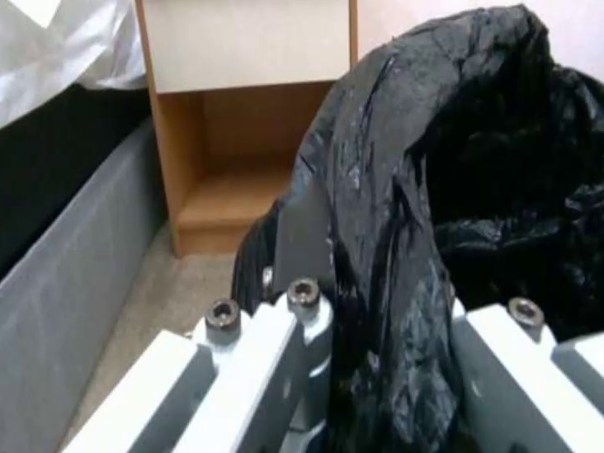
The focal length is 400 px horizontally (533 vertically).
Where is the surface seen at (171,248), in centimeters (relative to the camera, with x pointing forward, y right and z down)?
(90.9, -29.3, 3.7)

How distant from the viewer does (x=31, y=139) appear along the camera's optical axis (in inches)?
22.50

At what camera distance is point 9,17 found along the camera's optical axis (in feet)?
1.382

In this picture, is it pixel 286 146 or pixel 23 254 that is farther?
pixel 286 146

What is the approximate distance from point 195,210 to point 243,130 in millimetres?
276

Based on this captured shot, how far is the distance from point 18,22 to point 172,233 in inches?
21.62

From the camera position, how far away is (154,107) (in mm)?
774

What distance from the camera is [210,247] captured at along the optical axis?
2.904ft

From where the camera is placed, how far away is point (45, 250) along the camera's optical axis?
57.4 cm

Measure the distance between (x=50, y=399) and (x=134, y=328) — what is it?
0.188 m

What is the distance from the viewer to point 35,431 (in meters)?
0.520

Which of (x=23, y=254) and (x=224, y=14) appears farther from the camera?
(x=224, y=14)

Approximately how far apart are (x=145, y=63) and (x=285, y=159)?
1.357ft

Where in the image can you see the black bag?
(423, 233)

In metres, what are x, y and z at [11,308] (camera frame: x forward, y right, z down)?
(0.495, -0.353, 0.074)

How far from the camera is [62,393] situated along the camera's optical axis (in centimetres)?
57.3

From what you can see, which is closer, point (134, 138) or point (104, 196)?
point (104, 196)

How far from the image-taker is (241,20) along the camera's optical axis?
2.312ft
